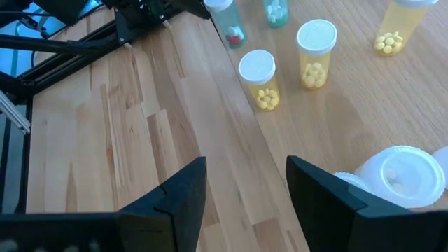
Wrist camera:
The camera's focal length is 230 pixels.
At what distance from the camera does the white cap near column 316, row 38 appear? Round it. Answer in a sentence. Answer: Looking through the camera, the white cap near column 316, row 38 is about 16 cm away.
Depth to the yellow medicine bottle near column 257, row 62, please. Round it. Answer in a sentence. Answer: The depth at the yellow medicine bottle near column 257, row 62 is 16 cm.
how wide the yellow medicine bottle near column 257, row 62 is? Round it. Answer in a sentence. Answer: The estimated width of the yellow medicine bottle near column 257, row 62 is 2 cm.
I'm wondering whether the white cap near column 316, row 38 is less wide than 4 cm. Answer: Yes
